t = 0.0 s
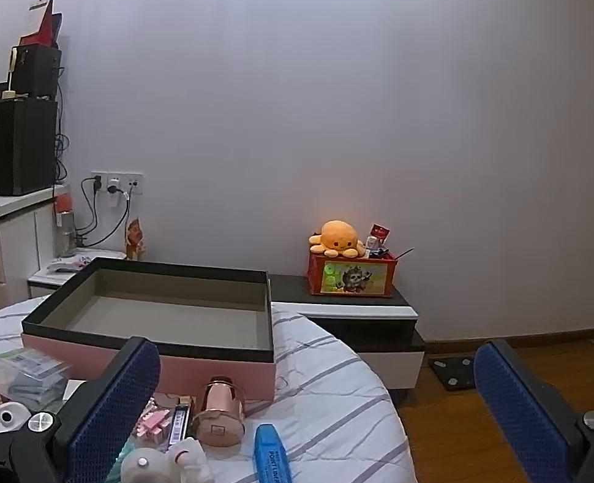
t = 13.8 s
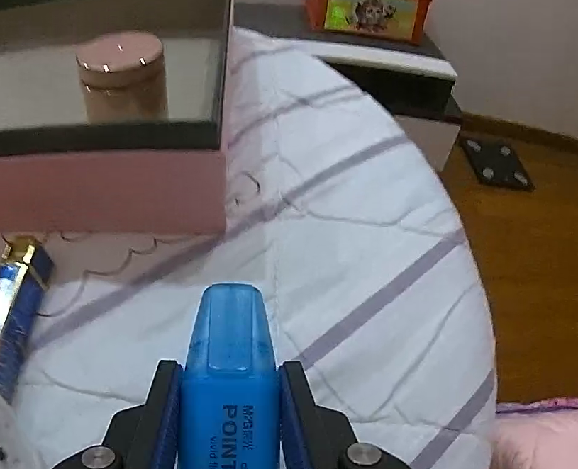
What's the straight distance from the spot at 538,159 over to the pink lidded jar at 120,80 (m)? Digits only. 1.82
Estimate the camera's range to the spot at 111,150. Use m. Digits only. 0.16
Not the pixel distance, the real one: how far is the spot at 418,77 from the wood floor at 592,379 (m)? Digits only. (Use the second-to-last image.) 1.82
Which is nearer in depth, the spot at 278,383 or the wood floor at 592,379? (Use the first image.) spot at 278,383
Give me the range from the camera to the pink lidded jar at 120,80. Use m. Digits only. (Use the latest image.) 0.19
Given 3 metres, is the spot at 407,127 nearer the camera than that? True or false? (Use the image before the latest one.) true
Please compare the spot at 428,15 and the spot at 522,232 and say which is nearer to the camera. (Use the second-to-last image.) spot at 428,15
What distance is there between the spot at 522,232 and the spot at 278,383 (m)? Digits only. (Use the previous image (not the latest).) 1.76
